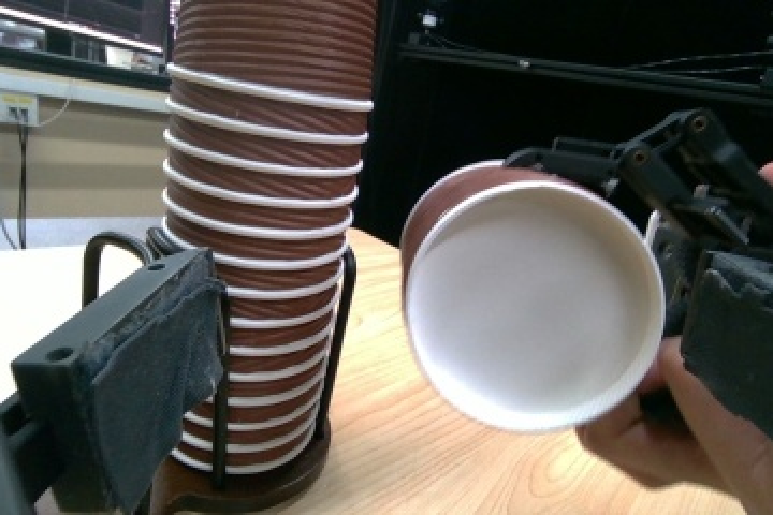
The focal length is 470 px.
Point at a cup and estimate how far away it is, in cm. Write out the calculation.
Location: (531, 286)
Endpoints: (402, 296), (662, 296)
Size in pixels = 662 - 402 = 260 px
Actual size ≈ 6.2 cm
Depth = focal length * actual size / size in pixels = 470 * 6.2 / 260 = 11.2 cm
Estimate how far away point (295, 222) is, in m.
0.20
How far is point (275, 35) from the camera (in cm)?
17.0
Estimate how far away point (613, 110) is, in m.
1.15
